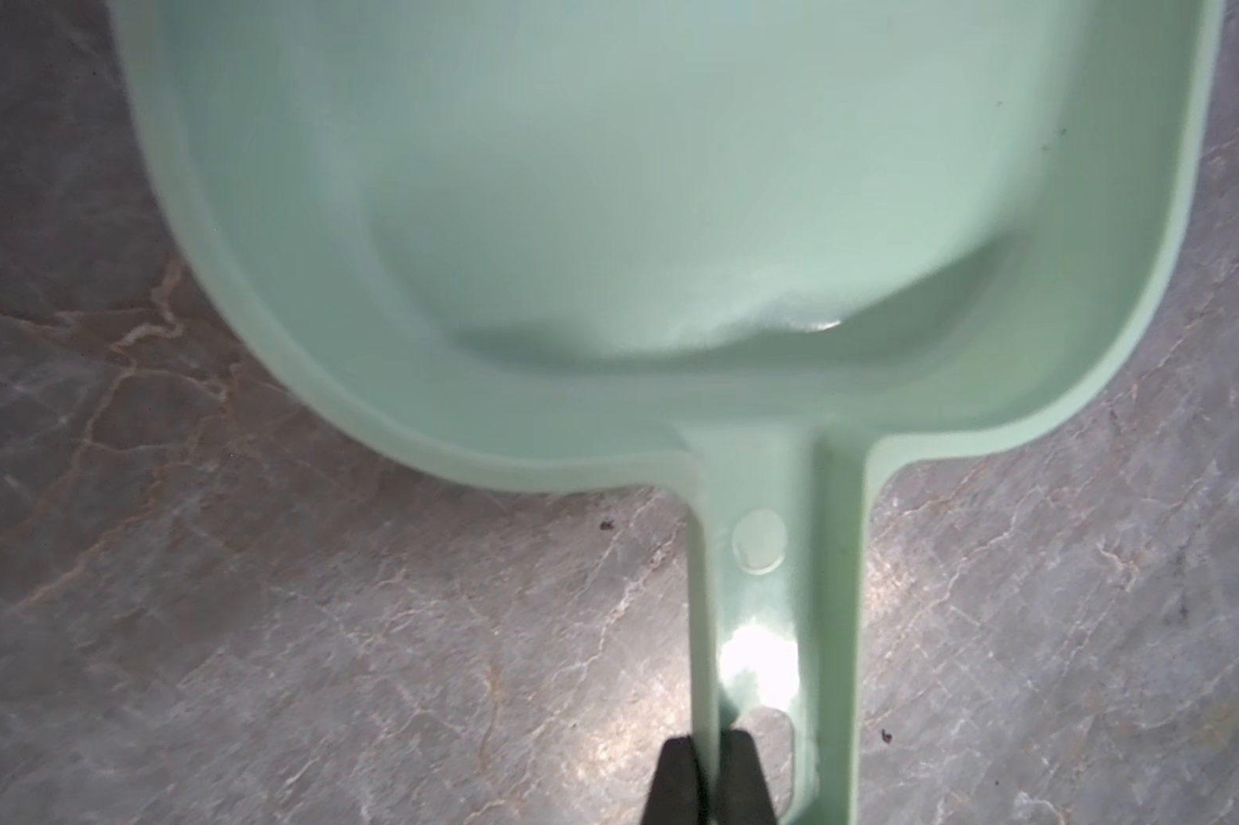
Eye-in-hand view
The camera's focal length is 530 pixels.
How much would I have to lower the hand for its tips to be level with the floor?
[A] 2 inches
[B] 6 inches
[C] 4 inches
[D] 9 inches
[A]
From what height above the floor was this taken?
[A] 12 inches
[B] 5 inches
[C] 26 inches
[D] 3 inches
[B]
